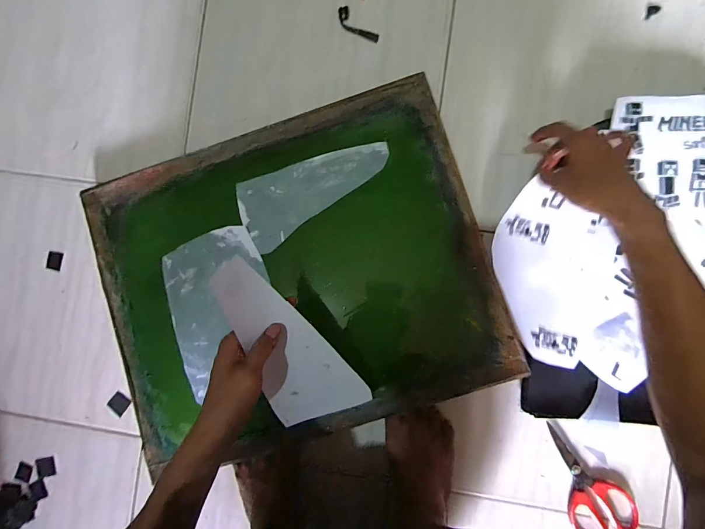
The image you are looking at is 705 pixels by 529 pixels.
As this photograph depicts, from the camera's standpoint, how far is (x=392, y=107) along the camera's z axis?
52.0 centimetres

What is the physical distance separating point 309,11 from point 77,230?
0.52 metres

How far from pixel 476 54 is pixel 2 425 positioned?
970mm

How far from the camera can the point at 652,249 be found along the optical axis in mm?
337

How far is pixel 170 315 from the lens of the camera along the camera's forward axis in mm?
529

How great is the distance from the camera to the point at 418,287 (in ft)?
1.71

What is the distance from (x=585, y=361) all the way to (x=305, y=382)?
1.272 ft

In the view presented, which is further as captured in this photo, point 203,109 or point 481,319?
point 203,109

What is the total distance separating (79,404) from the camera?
58.7 centimetres

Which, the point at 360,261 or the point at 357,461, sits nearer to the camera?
the point at 360,261

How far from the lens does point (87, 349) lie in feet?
1.94

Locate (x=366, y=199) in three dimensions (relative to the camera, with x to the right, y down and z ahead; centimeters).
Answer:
(2.1, -9.6, 52.6)

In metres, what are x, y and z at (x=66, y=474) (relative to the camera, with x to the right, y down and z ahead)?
(-0.475, 0.349, 0.594)

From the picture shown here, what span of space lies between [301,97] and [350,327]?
1.238 feet

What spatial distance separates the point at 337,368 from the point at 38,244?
54.3cm

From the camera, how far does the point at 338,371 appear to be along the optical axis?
17.68 inches

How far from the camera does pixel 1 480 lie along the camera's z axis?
1.935 ft

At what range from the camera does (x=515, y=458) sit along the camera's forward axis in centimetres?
53.8

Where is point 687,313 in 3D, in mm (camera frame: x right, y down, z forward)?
(292, 43, 311)

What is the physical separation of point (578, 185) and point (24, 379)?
861mm

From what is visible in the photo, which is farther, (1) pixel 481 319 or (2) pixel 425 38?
(2) pixel 425 38
